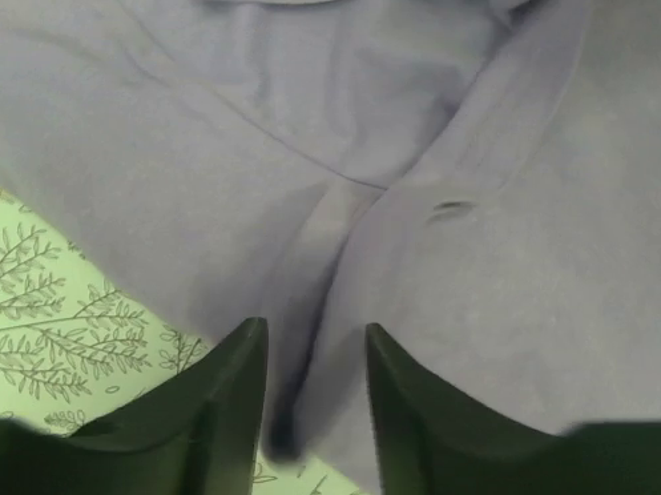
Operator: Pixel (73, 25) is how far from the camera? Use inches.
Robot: 8.5 inches.
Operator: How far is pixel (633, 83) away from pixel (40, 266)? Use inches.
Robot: 10.0 inches.
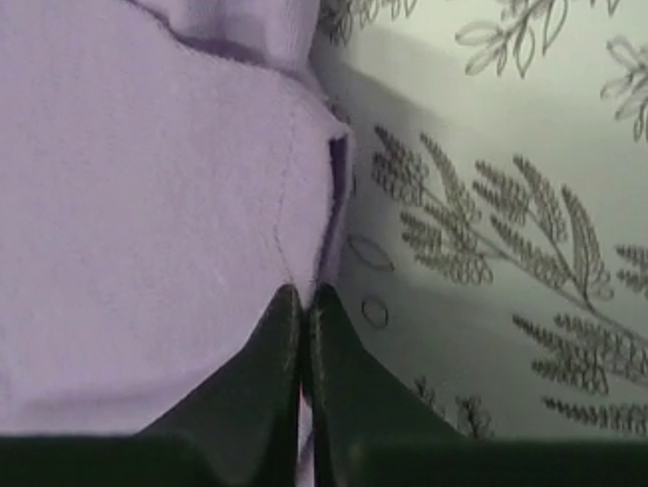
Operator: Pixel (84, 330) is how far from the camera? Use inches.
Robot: 8.5 inches.
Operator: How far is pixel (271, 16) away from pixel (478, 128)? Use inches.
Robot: 1.8 inches.
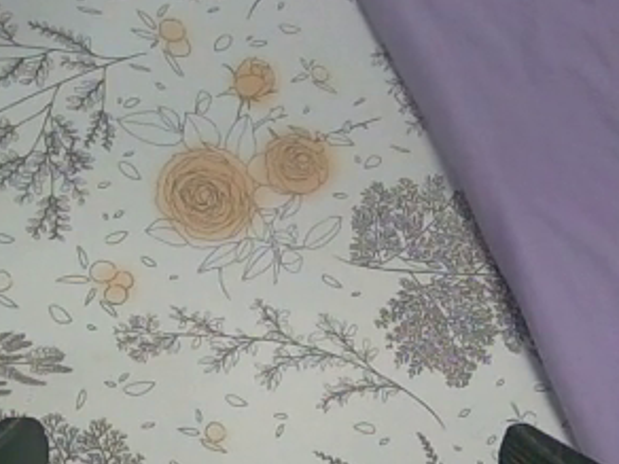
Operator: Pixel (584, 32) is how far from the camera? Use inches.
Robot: 16.0 inches.
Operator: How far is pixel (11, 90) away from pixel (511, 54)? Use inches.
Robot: 8.5 inches.
